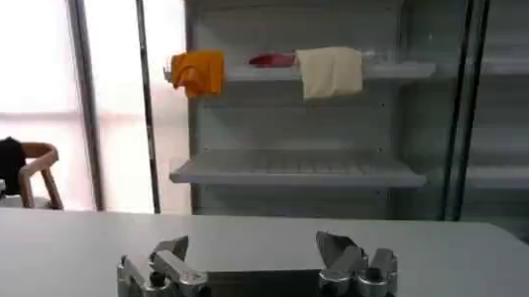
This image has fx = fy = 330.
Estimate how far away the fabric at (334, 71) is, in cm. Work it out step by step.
Actual size ≈ 18.8 cm
Endpoints: (301, 75), (360, 69)
Size in the image = √((360 - 301)² + (75 - 69)²) = 59 px
Depth = focal length × actual size / size in the image = 330 × 18.8 / 59 = 105.2 cm
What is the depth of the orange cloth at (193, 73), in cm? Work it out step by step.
Actual size ≈ 18.3 cm
Endpoints: (171, 73), (223, 73)
Size in the image = 223 - 171 = 52 px
Depth = focal length × actual size / size in the image = 330 × 18.3 / 52 = 116.1 cm
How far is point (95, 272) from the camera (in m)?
0.458
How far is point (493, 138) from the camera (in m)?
1.357
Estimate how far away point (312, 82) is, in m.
1.068
